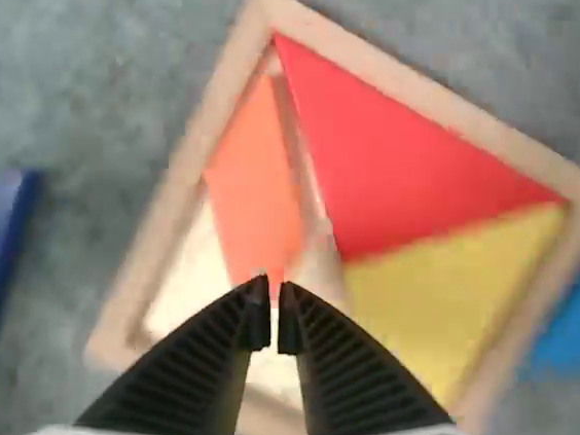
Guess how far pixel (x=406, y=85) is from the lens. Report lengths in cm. 13.3 centimetres, roughly.
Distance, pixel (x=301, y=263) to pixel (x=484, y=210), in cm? Straight line: 5.8 centimetres.
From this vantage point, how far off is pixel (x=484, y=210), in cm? I'd estimate 14.1 centimetres.
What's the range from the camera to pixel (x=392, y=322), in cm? 15.0 centimetres, roughly.
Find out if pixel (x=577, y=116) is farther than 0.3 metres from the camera no
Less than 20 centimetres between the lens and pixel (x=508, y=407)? yes
